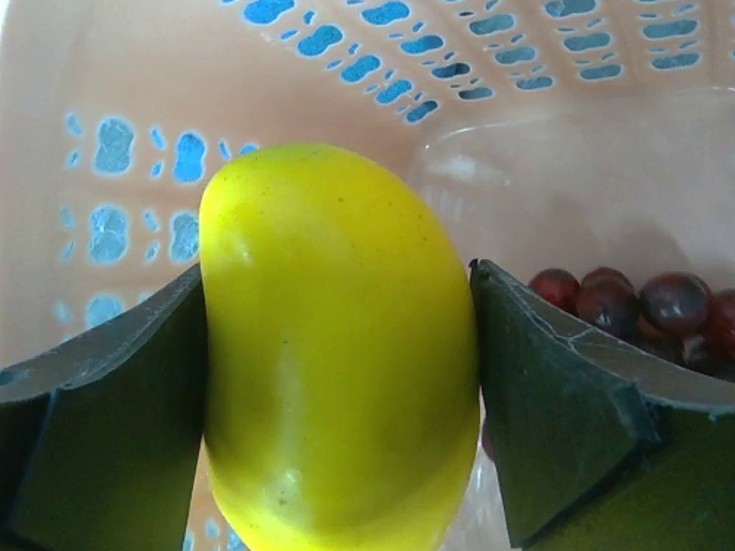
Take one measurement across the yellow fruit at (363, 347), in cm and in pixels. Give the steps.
Actual span ≈ 5.6 cm
Edges: (210, 352), (475, 345)
Span in pixels = sqrt((475 - 210)^2 + (352 - 345)^2) = 265 px
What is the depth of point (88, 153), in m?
0.137
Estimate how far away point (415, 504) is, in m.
0.111
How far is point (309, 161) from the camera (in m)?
0.120
